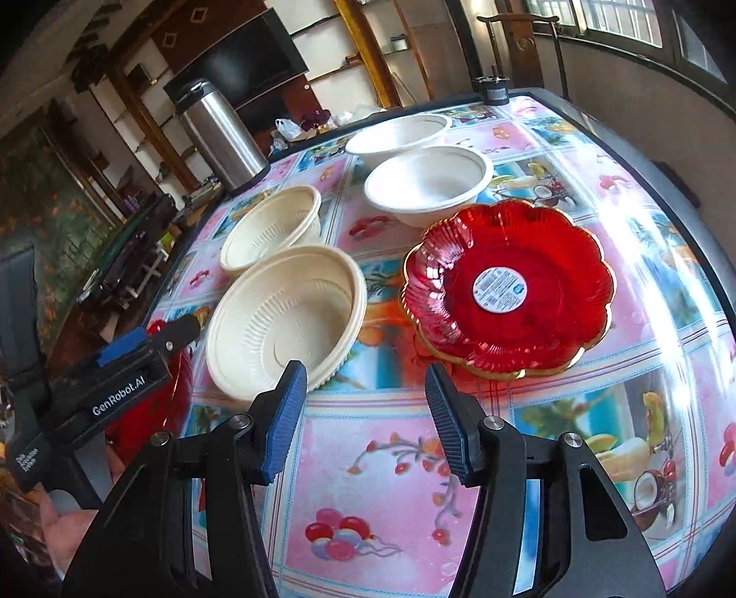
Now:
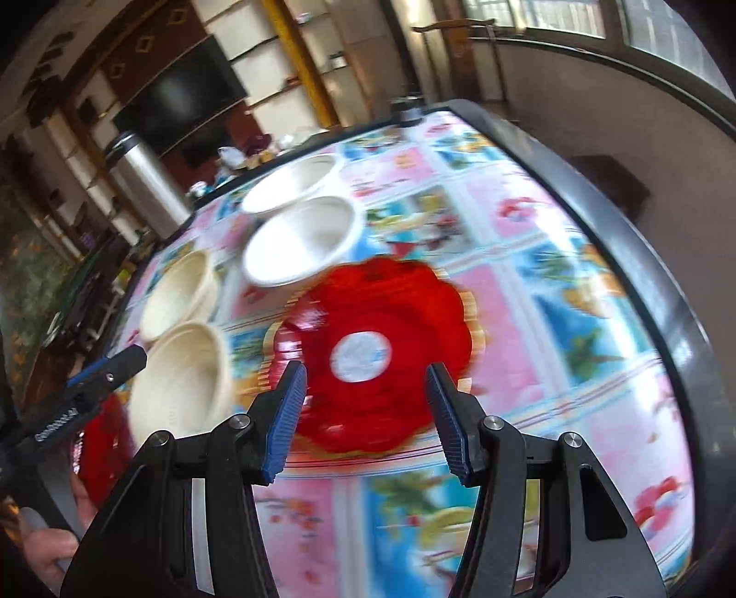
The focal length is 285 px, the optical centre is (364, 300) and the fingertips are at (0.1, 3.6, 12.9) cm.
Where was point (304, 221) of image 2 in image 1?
[423, 165]
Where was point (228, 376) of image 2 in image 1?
[363, 295]
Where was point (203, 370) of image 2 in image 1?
[301, 302]
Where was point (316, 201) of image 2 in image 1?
[435, 149]
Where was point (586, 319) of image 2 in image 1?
[678, 276]
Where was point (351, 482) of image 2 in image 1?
[500, 413]
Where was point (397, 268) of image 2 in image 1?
[530, 213]
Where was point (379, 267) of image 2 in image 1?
[513, 211]
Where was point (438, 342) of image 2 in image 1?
[572, 281]
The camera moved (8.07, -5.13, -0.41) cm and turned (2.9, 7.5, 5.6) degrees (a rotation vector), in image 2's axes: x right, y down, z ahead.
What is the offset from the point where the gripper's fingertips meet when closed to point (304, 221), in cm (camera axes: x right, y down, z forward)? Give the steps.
Match in image 1: (423, 165)
Lens distortion: too large to triangulate
Depth ≈ 31.2 cm
Right of the camera ≈ -6.9 cm
Down from the camera ≈ -9.1 cm
From the fingertips = (right, down, depth) - fingertips = (-6.9, -9.1, 31.2) - (0.1, 3.6, 12.9) = (-7.0, -12.7, 18.3) cm
Between the fingers? no
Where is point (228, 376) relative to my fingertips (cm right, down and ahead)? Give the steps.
Match in image 1: (363, 295)
Lens distortion: too large to triangulate
Depth ≈ 19.5 cm
Right of the camera ≈ -10.5 cm
Down from the camera ≈ 5.8 cm
From the fingertips = (right, down, depth) - fingertips = (-10.5, 5.8, 19.5) - (0.1, 3.6, 12.9) = (-10.6, 2.2, 6.6) cm
Between the fingers? no
